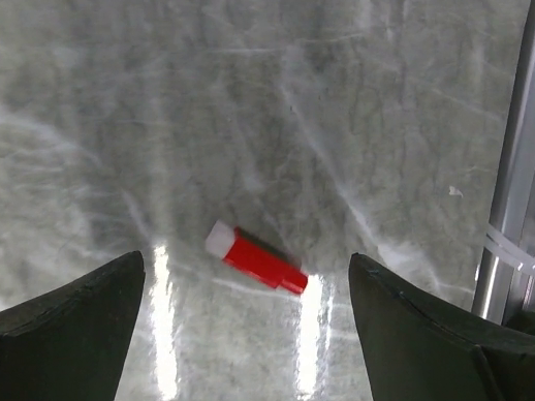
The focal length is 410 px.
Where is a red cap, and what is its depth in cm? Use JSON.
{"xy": [256, 259], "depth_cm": 14.6}
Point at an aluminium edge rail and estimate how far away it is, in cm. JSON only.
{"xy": [530, 145], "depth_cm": 15.3}
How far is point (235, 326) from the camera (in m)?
0.167
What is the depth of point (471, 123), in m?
0.150
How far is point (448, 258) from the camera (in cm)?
16.6
